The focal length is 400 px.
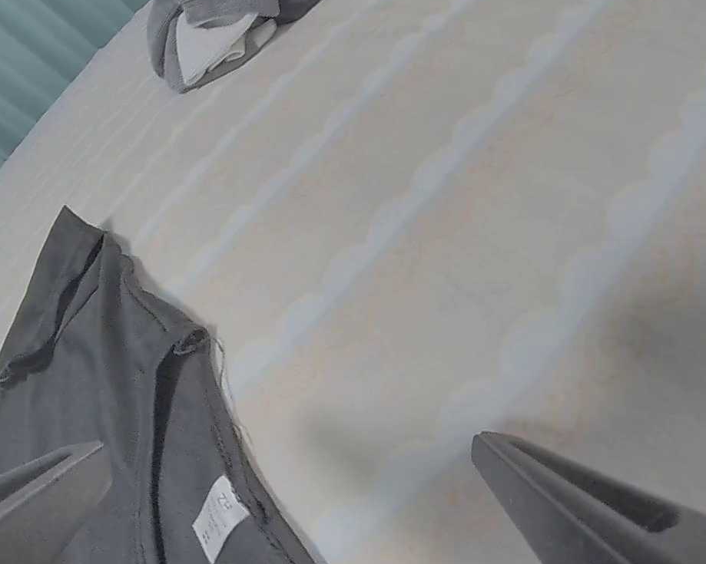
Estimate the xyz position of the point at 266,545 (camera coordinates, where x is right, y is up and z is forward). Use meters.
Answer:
(-0.027, -0.096, 0.128)

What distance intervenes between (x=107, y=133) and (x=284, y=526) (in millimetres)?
501

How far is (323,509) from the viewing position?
0.426ft

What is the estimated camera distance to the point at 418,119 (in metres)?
0.187

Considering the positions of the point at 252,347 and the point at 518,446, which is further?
the point at 252,347

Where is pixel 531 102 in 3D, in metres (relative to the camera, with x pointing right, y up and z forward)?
(0.081, 0.076, 0.161)

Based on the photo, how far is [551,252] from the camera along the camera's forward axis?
13.3 cm

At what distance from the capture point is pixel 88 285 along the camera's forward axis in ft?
0.830

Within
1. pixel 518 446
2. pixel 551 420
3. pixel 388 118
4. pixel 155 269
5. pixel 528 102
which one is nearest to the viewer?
pixel 518 446

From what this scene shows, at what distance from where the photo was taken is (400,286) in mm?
156

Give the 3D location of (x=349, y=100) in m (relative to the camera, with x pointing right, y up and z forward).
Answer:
(0.000, 0.104, 0.218)

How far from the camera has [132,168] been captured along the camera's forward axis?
1.060ft

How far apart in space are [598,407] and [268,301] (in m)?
0.136

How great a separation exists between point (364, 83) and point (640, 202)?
0.160 m

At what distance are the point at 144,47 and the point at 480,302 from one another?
0.741 m

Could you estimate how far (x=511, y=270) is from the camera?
5.42 inches

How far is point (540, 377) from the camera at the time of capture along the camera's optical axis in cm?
11.9

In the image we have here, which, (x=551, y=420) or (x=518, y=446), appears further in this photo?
(x=551, y=420)

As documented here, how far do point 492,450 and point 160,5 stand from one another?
0.484m

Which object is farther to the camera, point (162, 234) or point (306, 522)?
point (162, 234)

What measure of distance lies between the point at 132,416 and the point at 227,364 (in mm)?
65

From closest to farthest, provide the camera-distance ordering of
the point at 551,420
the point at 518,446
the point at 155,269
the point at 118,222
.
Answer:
the point at 518,446 < the point at 551,420 < the point at 155,269 < the point at 118,222

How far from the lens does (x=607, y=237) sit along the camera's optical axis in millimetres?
125
